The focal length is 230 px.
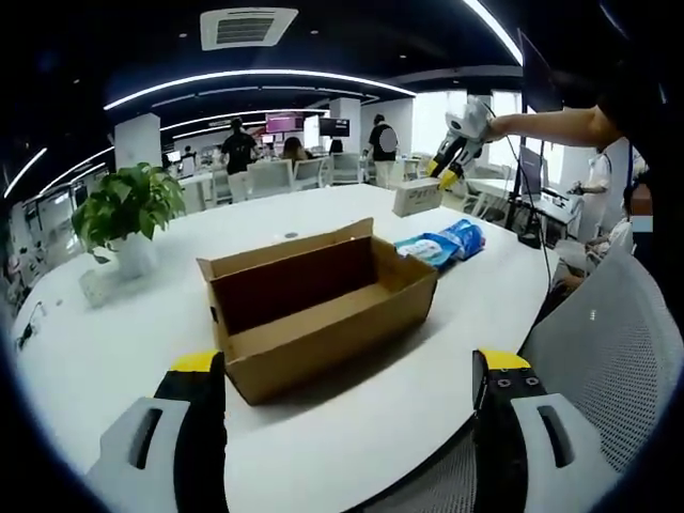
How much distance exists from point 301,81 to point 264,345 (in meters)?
5.900

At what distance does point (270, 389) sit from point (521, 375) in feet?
0.757

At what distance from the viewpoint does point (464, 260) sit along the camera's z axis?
19.94 inches

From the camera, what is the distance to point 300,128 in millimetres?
3132

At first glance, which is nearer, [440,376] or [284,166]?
[440,376]

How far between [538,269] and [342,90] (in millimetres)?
6402

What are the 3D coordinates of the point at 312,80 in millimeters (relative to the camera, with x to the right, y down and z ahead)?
(-911, -4185, 4240)

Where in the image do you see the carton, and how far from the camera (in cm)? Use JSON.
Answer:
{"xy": [417, 198], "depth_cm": 40.6}

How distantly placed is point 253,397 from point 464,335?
30.1cm

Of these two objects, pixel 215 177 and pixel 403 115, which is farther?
pixel 403 115

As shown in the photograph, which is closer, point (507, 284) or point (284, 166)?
point (507, 284)

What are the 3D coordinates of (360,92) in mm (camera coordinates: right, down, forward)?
(293, -4548, 5199)

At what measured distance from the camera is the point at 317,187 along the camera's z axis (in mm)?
2901

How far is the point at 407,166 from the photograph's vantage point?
442.2cm

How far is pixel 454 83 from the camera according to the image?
3.676 m

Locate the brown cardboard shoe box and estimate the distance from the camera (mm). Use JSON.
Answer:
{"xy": [315, 305], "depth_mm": 366}

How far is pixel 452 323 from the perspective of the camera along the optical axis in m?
0.324

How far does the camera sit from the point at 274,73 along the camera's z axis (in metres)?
3.117

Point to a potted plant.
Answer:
(123,208)

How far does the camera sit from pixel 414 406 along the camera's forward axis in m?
0.206

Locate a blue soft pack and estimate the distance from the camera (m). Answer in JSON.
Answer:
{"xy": [438, 244], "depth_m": 0.503}
